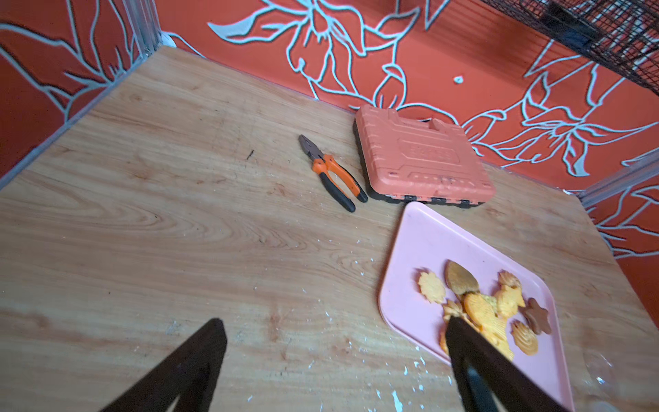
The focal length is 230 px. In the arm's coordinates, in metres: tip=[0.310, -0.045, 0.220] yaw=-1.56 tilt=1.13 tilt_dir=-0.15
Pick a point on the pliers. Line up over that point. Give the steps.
Pliers: pixel (326, 163)
Where the gripper would land: (274, 362)
Offset right in the image ≈ 0.047 m
Offset up in the image ≈ 0.271 m
Image right, in the arm's axes = (cos(yaw), sin(yaw)) = (cos(-1.56), sin(-1.56)) = (0.011, -1.000)
Image up, in the arm's axes = (-sin(yaw), cos(yaw)) = (1.000, 0.011)
Move = offset right · image right + offset up · image up = 0.047 · (0.011, -1.000) + 0.271 · (1.000, 0.011) = (0.272, -0.044) m
Target = tip + move = (0.310, -0.045) + (0.272, -0.044) = (0.582, -0.089) m
Distance to move = √(0.272² + (-0.044)²) = 0.276 m
Already lined up (within 0.02 m)? 0.276 ≥ 0.02, so no
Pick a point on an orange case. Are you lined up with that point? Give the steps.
Orange case: pixel (422, 163)
Where the gripper would land: (274, 362)
Offset right in the image ≈ 0.217 m
Offset up in the image ≈ 0.283 m
Image right, in the arm's axes = (cos(yaw), sin(yaw)) = (cos(-1.56), sin(-1.56)) = (0.011, -1.000)
Image up, in the arm's axes = (-sin(yaw), cos(yaw)) = (1.000, 0.011)
Move = offset right · image right + offset up · image up = 0.217 · (0.011, -1.000) + 0.283 · (1.000, 0.011) = (0.285, -0.214) m
Target = tip + move = (0.310, -0.045) + (0.285, -0.214) = (0.595, -0.259) m
Distance to move = √(0.285² + (-0.214)²) = 0.356 m
Lined up (within 0.02 m)? 0.356 ≥ 0.02, so no
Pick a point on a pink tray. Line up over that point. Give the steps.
Pink tray: pixel (431, 241)
Where the gripper would land: (274, 362)
Offset right in the image ≈ 0.247 m
Offset up in the image ≈ 0.170 m
Image right, in the arm's axes = (cos(yaw), sin(yaw)) = (cos(-1.56), sin(-1.56)) = (0.011, -1.000)
Image up, in the arm's axes = (-sin(yaw), cos(yaw)) = (1.000, 0.011)
Move = offset right · image right + offset up · image up = 0.247 · (0.011, -1.000) + 0.170 · (1.000, 0.011) = (0.173, -0.245) m
Target = tip + move = (0.310, -0.045) + (0.173, -0.245) = (0.483, -0.290) m
Distance to move = √(0.173² + (-0.245)²) = 0.300 m
Already lined up (within 0.02 m)? 0.300 ≥ 0.02, so no
